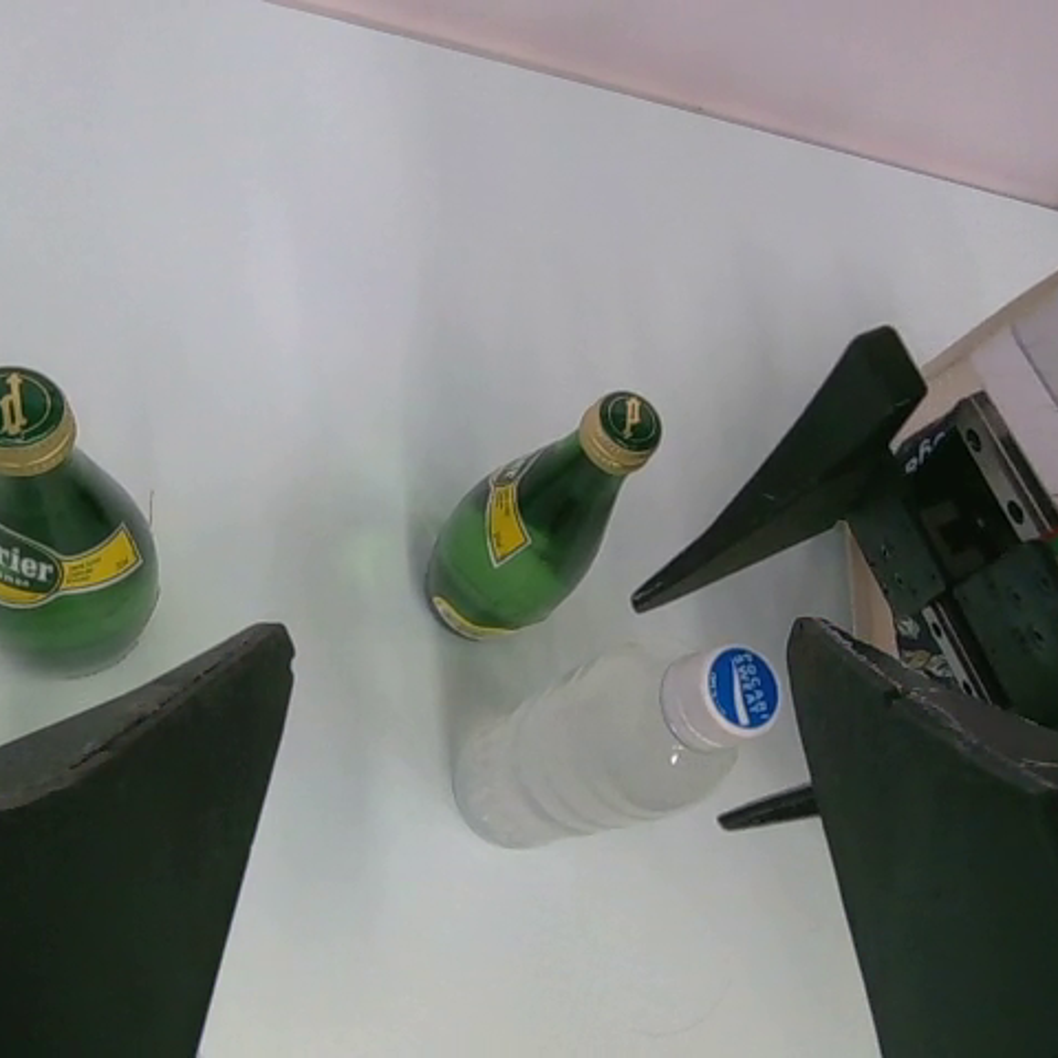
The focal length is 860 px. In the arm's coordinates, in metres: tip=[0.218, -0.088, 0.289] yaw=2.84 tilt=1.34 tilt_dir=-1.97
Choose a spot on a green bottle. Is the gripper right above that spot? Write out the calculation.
Green bottle: at (523, 538)
Spot straight below the gripper: (317, 828)
Gap right in the picture ≈ 0.059 m
Gap up in the picture ≈ 0.105 m
Picture right, in the arm's axes = (cos(yaw), sin(yaw)) = (cos(2.84), sin(2.84)) = (-0.955, 0.297)
Picture up, in the arm's axes = (-sin(yaw), cos(yaw)) = (-0.297, -0.955)
Move = gap right × picture right + gap up × picture up = 0.059 × (-0.955, 0.297) + 0.105 × (-0.297, -0.955) = (-0.088, -0.083) m
New position = tip + move = (0.218, -0.088) + (-0.088, -0.083) = (0.130, -0.171) m
Distance to move = √((-0.088)² + (-0.083)²) = 0.121 m
Lined up (within 0.02 m)? 0.121 ≥ 0.02, so no
